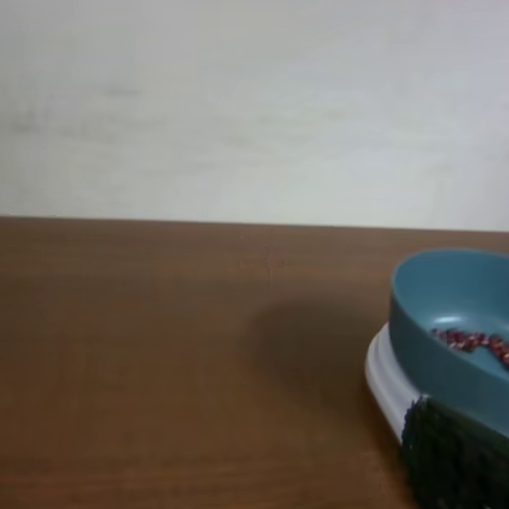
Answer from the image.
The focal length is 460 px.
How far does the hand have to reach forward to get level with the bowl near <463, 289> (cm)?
26.0
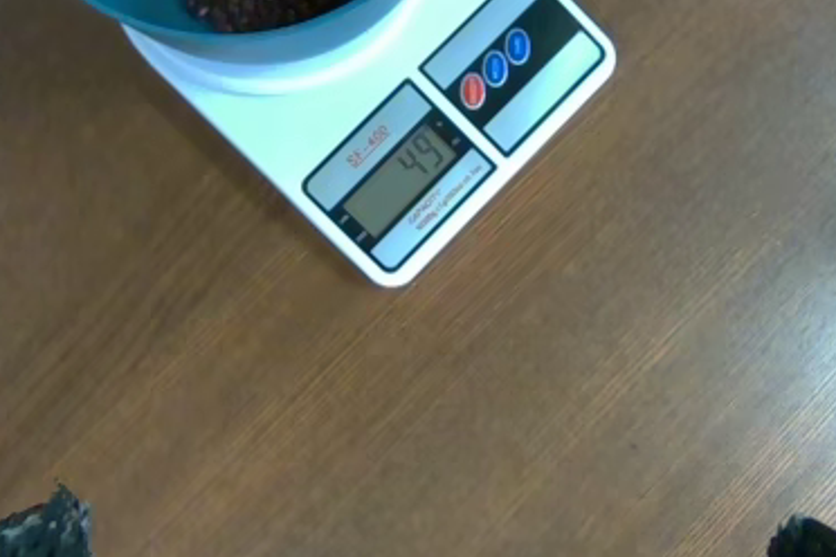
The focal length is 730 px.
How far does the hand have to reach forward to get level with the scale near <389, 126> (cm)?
24.7
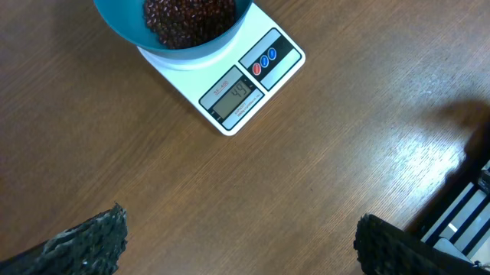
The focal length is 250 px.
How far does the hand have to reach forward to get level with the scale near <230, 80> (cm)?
24.8
